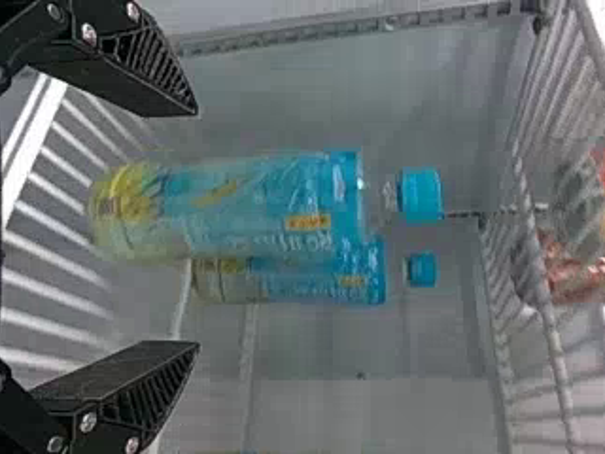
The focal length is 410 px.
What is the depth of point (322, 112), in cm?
35.0
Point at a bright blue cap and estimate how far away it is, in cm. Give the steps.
Location: (420, 207)
Edges: (420, 169), (420, 222)
Span in the image = 222 − 169 = 53 px
True span ≈ 3.0 cm
Depth = focal length × true span ÷ span in the image = 410 × 3.0 ÷ 53 = 23.2 cm
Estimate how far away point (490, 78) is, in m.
0.314
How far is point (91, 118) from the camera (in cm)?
25.4
